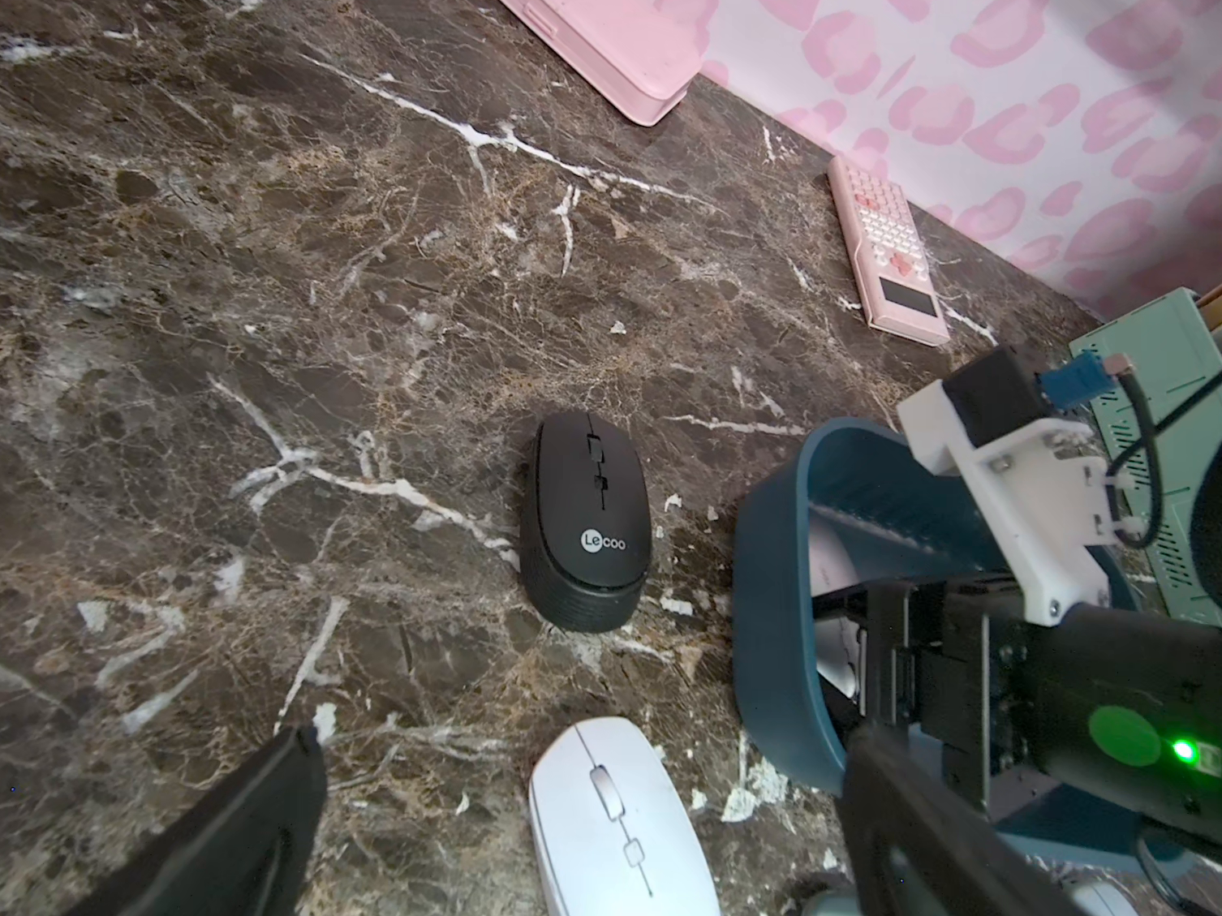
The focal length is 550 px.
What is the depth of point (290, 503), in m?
0.218
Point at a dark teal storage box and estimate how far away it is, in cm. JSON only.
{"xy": [768, 628], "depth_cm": 23.0}
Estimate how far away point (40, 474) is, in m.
0.191
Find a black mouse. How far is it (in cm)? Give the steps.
Pixel: (588, 526)
Endpoints: (583, 632), (588, 413)
Size in pixels = √((588 - 583)² + (632 - 413)²) = 219 px
Real size ≈ 9.5 cm
Distance = focal length · real size / size in pixels = 550 · 9.5 / 219 = 23.9 cm
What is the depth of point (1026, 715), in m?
0.174
